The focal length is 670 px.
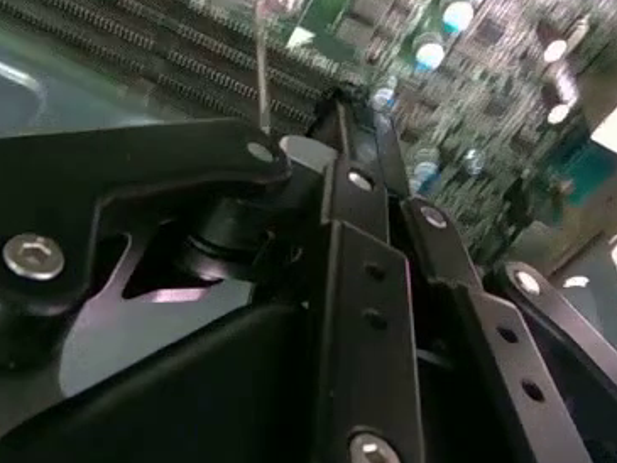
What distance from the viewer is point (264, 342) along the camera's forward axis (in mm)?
85

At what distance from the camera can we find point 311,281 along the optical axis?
0.10 m

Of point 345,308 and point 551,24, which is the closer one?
point 345,308

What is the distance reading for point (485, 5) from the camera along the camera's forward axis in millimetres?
194

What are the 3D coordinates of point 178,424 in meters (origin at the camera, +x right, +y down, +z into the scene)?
(-0.013, 0.019, 0.069)

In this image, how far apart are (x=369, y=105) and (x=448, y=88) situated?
0.212ft

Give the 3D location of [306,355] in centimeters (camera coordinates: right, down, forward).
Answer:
(0.0, 1.5, 8.1)

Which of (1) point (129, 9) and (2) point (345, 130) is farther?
(1) point (129, 9)

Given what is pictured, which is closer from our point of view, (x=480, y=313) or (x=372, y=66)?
(x=480, y=313)

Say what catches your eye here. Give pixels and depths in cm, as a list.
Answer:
- thin metal lever (259, 54): 21.3 cm

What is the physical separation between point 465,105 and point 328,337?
0.516ft

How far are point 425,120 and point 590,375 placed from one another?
13.1 centimetres

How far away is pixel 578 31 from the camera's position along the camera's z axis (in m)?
0.19

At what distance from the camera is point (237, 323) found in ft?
0.28

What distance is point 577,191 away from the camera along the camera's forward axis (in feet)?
0.74

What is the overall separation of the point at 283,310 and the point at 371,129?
7.0 cm

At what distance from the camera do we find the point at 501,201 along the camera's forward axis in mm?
244

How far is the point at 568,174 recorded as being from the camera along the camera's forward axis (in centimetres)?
22.6
